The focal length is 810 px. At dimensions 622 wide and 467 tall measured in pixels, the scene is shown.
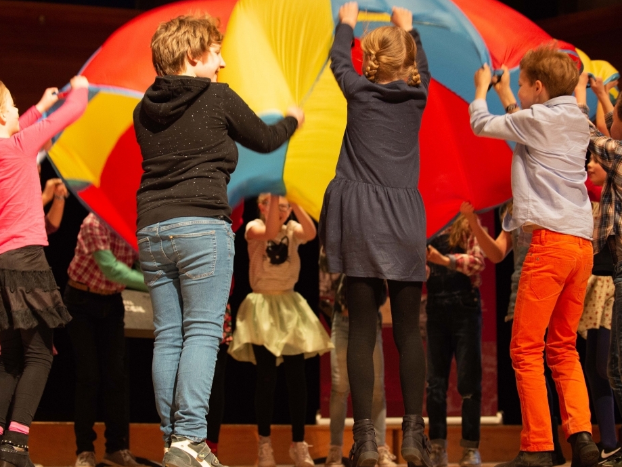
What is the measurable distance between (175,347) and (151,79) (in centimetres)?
127

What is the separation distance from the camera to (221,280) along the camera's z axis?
7.73ft

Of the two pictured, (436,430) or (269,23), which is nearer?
(269,23)

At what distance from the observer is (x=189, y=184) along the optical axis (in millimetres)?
2365

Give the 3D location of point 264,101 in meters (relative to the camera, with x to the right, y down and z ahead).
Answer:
(-0.18, -0.50, 3.08)

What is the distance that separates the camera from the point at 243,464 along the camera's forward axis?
4.77 meters

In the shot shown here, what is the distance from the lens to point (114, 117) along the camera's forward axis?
3.24 metres

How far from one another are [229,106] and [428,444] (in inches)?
46.7

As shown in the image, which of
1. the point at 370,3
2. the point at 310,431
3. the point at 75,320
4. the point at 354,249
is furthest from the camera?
the point at 310,431

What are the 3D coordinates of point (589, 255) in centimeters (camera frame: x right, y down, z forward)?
(90, 7, 263)

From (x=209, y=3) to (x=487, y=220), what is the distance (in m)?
2.70

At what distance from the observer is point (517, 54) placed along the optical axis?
3.14 metres

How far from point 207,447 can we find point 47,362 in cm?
69

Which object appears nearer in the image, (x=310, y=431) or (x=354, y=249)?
(x=354, y=249)

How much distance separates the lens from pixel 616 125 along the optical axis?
306cm

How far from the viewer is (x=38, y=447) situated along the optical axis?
447 cm

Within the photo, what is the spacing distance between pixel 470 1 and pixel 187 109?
4.80ft

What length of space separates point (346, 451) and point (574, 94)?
2619mm

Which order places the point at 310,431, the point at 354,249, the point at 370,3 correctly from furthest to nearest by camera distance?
1. the point at 310,431
2. the point at 370,3
3. the point at 354,249

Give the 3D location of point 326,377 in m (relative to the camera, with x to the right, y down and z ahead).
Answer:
(0.10, 0.92, 5.20)

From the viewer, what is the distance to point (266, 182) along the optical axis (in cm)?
318

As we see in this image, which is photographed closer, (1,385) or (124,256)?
(1,385)

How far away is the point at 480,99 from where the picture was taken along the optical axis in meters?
2.76
